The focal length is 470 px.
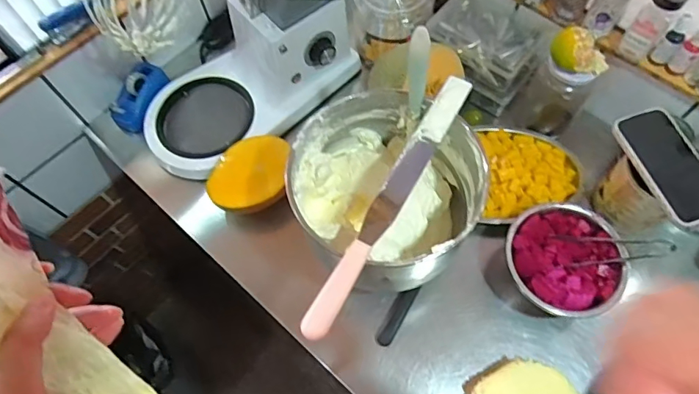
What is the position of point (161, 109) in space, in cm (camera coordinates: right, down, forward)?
(-32.1, -15.0, 80.7)

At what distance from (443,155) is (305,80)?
0.297m

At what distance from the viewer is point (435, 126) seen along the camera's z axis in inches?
21.73

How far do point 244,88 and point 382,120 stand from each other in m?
0.306

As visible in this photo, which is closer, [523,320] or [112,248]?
[523,320]

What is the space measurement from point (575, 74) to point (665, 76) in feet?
0.447

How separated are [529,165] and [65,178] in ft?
2.806

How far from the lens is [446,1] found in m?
0.839

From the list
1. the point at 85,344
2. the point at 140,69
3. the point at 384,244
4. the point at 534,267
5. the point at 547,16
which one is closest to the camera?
the point at 85,344

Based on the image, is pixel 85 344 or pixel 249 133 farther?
pixel 249 133

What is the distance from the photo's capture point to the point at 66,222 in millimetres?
947

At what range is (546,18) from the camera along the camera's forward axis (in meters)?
0.746

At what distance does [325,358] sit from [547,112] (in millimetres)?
539

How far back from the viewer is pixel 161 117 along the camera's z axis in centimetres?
80.5

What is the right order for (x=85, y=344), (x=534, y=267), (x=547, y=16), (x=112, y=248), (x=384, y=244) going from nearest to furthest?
1. (x=85, y=344)
2. (x=384, y=244)
3. (x=534, y=267)
4. (x=547, y=16)
5. (x=112, y=248)

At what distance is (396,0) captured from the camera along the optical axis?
0.841 metres

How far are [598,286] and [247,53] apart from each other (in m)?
0.657

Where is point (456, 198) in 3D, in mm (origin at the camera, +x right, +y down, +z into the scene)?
(149, 2, 660)

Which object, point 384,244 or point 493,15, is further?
point 493,15

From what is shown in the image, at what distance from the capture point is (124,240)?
1155 millimetres

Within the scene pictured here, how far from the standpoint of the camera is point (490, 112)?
82.3 centimetres

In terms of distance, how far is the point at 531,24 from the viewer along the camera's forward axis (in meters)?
0.775

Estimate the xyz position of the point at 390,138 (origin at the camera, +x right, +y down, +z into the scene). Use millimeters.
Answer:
(57, -82, 665)
